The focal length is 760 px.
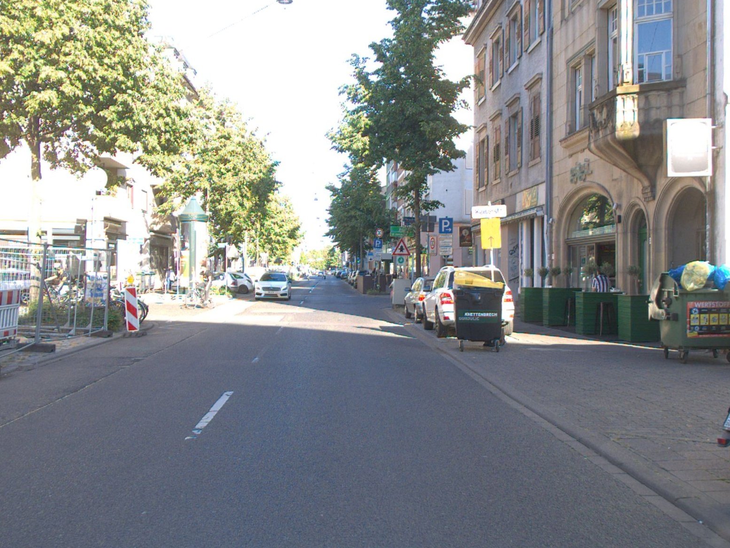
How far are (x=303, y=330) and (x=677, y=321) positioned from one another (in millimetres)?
10040

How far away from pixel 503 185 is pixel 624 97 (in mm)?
14795

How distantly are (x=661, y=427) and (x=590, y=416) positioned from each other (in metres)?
0.82

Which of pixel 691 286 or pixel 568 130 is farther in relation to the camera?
pixel 568 130

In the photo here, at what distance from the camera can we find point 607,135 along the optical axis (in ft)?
55.1

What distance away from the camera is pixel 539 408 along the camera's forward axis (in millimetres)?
9063

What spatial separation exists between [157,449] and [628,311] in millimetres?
12889

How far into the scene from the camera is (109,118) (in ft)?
62.0

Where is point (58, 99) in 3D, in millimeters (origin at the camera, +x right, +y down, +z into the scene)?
(-7152, -3873, 17569)

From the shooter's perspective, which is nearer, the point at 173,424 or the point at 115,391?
the point at 173,424

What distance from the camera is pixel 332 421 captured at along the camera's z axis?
798 centimetres

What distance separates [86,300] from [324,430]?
13.5 m

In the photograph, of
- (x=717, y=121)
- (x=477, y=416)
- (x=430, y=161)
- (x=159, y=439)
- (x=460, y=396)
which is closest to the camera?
(x=159, y=439)

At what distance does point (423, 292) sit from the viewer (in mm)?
23676

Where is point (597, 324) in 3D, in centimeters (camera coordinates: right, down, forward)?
(562, 117, 1858)

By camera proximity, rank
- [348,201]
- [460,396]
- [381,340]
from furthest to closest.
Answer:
1. [348,201]
2. [381,340]
3. [460,396]

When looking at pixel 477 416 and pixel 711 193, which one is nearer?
pixel 477 416

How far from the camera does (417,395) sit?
384 inches

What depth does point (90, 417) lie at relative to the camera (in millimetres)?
8183

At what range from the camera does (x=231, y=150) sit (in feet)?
145

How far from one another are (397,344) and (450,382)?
5851mm

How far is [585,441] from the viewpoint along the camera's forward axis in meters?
7.34

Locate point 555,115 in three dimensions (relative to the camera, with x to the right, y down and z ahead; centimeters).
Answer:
(595, -470, 2387)
